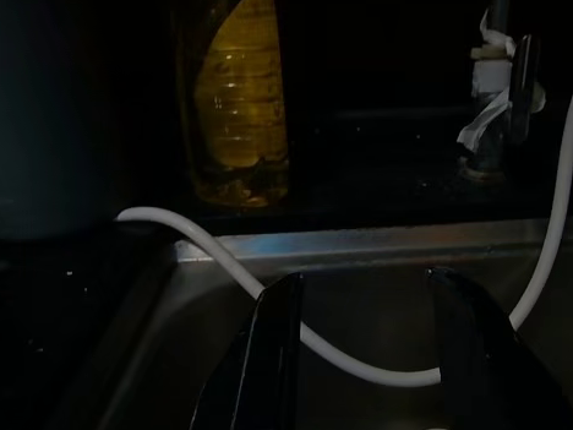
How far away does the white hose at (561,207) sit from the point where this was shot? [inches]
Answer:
13.4 inches
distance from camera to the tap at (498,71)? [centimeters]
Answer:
35.7 centimeters
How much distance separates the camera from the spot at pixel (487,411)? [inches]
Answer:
2.8 inches
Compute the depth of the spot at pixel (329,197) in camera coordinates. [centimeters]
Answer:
40.2 centimeters
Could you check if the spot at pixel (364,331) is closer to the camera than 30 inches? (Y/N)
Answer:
Y
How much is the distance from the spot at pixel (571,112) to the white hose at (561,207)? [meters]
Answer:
0.067 meters
